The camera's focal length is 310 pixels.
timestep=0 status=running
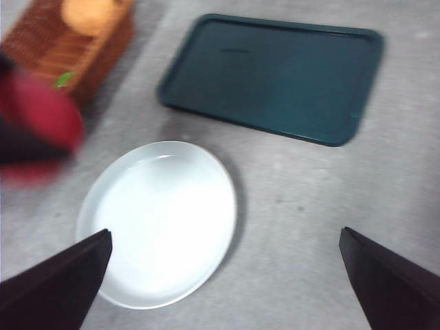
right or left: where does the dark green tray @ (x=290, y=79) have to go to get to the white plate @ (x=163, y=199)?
Left

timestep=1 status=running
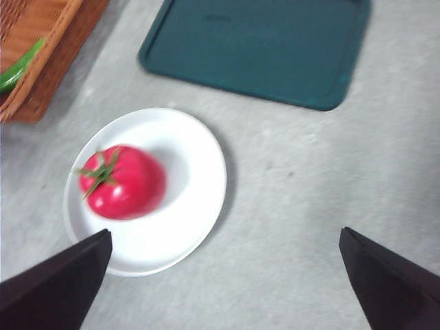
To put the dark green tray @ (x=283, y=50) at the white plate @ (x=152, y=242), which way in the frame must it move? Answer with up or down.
Down

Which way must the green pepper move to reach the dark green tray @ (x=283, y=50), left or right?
Right

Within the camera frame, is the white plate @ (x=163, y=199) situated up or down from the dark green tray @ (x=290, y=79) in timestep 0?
Down

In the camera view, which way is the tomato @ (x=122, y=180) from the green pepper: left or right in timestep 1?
Right

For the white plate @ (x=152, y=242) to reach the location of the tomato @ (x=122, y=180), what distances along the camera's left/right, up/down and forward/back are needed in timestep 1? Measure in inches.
0.7 inches left / 2.6 inches up / 1.5 inches back

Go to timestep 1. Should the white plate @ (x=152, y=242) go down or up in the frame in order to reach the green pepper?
Up

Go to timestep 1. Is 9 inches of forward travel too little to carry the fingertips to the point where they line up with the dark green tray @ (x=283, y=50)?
Yep

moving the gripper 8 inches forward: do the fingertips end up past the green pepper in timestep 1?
Nope

